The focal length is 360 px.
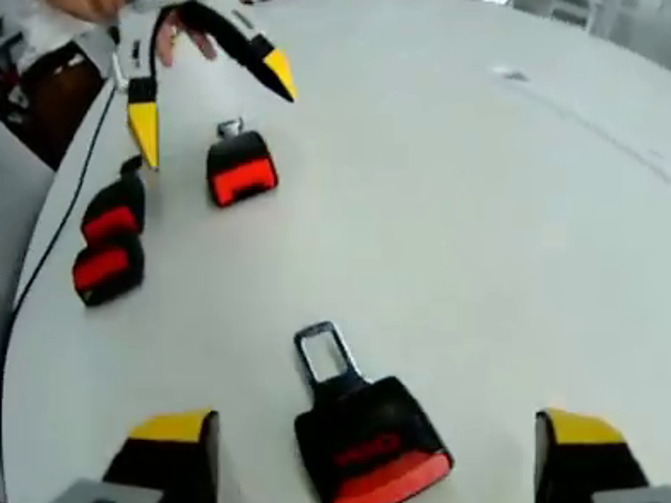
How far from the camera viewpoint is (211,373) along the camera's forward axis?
171 millimetres

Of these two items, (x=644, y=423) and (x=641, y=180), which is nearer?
(x=644, y=423)

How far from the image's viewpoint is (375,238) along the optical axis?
0.725 feet

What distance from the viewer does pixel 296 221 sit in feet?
0.79

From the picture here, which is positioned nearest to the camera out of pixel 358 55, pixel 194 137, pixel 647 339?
pixel 647 339

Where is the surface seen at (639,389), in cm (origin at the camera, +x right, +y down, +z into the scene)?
(15.4, 7.1, 12.5)

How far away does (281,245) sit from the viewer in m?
0.23

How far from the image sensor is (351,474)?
10.5 centimetres

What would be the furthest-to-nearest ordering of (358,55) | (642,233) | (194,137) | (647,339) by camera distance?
1. (358,55)
2. (194,137)
3. (642,233)
4. (647,339)

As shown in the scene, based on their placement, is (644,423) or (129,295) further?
(129,295)

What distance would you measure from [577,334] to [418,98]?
11.69 inches

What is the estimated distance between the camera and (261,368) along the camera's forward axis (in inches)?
6.70

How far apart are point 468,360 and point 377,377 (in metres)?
0.04

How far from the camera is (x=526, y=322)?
6.53 inches

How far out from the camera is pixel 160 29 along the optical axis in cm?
23.1

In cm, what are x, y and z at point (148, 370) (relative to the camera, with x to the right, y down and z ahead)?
(-10.6, 6.5, 17.5)

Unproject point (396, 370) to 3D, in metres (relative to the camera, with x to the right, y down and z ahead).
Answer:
(0.028, 0.056, 0.160)

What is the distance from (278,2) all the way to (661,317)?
63.69 inches

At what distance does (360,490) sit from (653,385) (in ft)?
0.52

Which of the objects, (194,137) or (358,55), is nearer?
(194,137)

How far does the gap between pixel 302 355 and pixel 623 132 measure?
40.0 cm

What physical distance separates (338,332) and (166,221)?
0.573ft

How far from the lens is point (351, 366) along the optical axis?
6.28 inches
